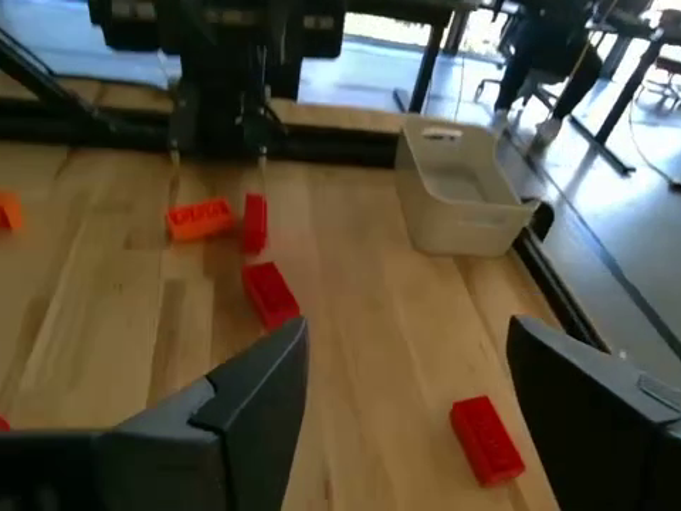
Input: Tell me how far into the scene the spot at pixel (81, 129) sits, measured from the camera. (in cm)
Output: About 56.9 centimetres
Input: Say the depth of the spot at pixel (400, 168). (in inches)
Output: About 24.3 inches
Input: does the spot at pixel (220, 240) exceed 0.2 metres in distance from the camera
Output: Yes
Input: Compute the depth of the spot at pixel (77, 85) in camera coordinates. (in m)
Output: About 0.664 metres
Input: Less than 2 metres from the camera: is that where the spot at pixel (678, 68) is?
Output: No
